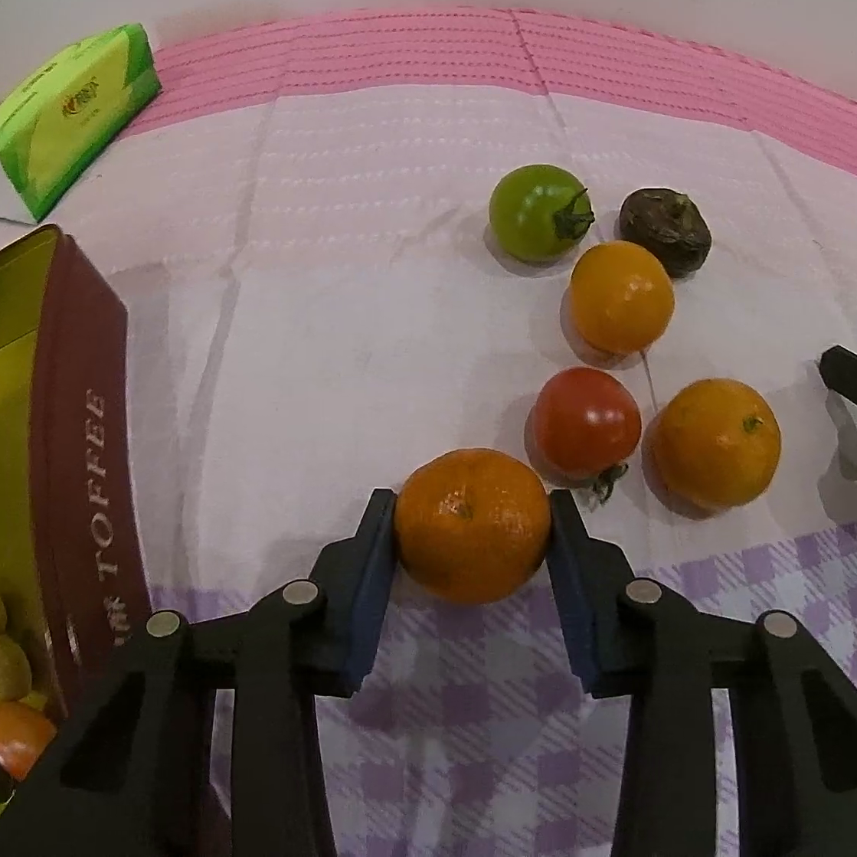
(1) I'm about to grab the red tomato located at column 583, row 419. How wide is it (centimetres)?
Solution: Maybe 3.1 cm.
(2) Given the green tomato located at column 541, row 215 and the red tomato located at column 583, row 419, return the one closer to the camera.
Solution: It's the red tomato.
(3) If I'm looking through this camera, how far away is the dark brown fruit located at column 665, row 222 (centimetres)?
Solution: That's 16.5 cm.
